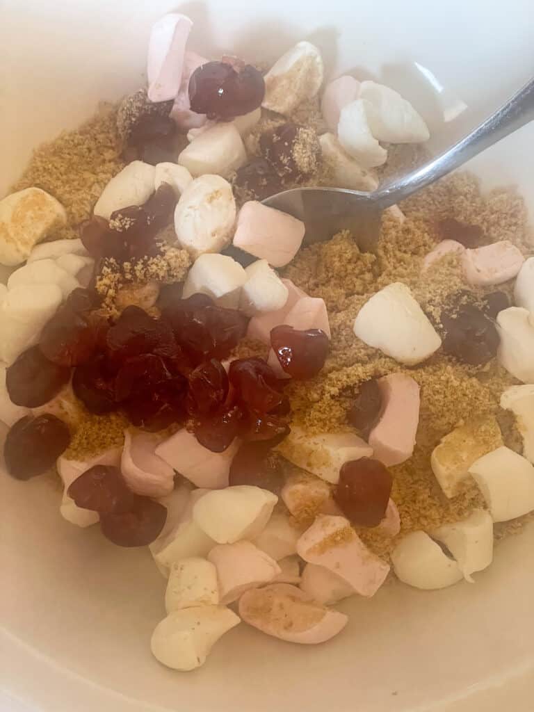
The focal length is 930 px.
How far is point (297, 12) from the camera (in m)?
0.307
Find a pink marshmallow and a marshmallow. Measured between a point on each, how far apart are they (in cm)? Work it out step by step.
Pink marshmallow: pixel (343, 554), depth ≈ 25.5 cm
Marshmallow: pixel (290, 615), depth ≈ 25.3 cm
Gap in the image plane ≈ 2.1 cm
Depth gap = 25.5 - 25.3 = 0.2 cm
Straight-line distance = sqrt(gap in the image plane^2 + depth gap^2) = sqrt(2.1^2 + 0.2^2) = 2.1 cm
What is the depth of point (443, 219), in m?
0.310
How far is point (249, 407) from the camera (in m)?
0.265
